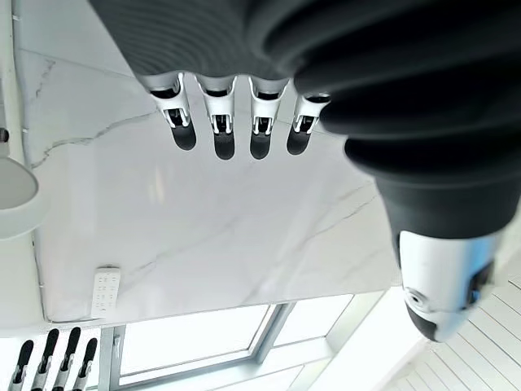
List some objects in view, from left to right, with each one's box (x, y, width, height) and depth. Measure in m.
- white power strip: [90, 267, 30, 52], 0.658 m
- window: [120, 305, 149, 72], 1.201 m

